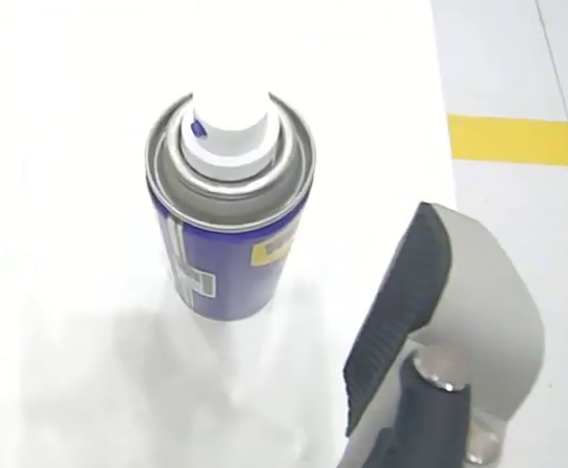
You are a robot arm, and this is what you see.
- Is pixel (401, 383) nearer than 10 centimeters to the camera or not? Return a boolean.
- True
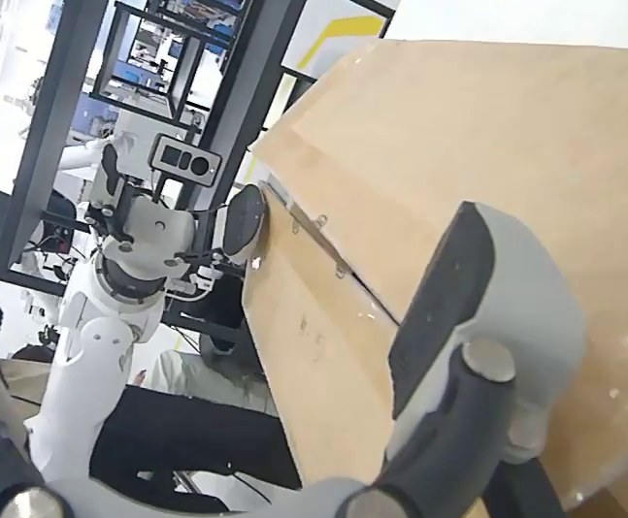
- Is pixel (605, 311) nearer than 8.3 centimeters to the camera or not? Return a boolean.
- False
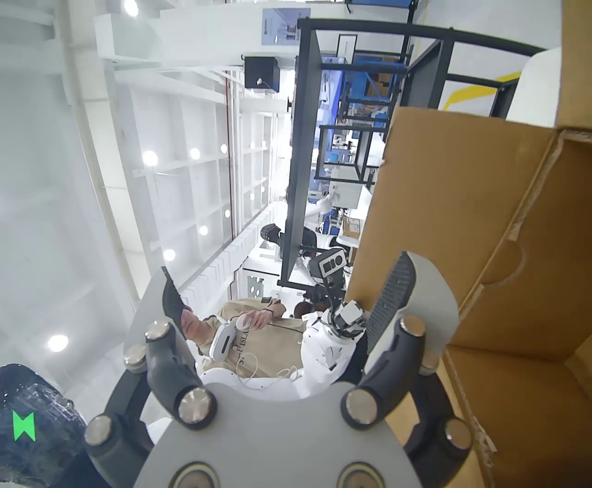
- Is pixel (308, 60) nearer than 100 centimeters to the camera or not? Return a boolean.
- True
